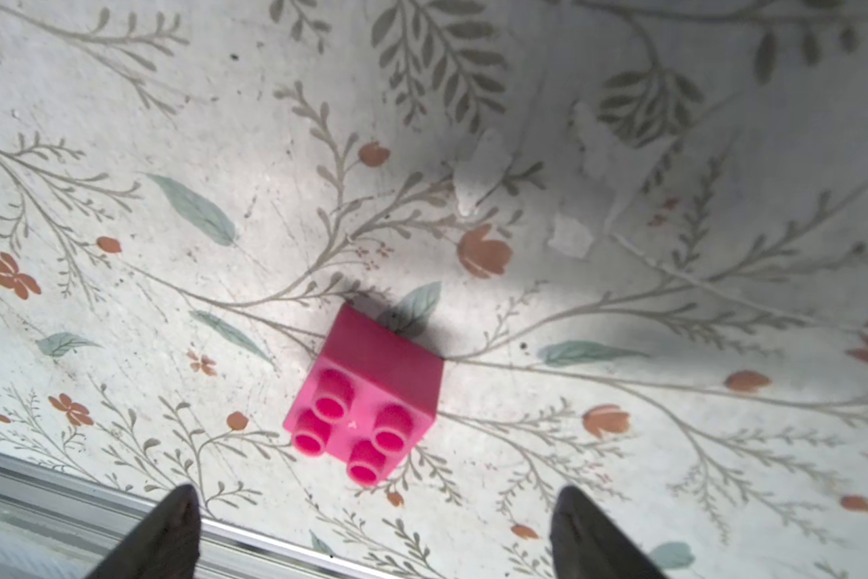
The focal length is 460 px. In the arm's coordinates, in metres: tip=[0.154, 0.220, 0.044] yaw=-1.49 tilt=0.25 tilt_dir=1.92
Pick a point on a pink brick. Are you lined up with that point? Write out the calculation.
Pink brick: pixel (361, 415)
Where the gripper would land: (401, 443)
Offset right in the picture ≈ -0.011 m
Offset up in the picture ≈ 0.002 m
Picture right, in the arm's axes = (cos(yaw), sin(yaw)) = (cos(-1.49), sin(-1.49)) = (0.081, -0.997)
Picture up, in the arm's axes = (-sin(yaw), cos(yaw)) = (0.997, 0.081)
Move = offset right * picture right + offset up * picture up = -0.011 * (0.081, -0.997) + 0.002 * (0.997, 0.081) = (0.001, 0.011) m
Goal = tip + move = (0.154, 0.220) + (0.001, 0.011) = (0.155, 0.231) m
Distance to move = sqrt(0.001^2 + 0.011^2) = 0.011 m
Lined up (within 0.02 m)? 0.011 < 0.02, so yes
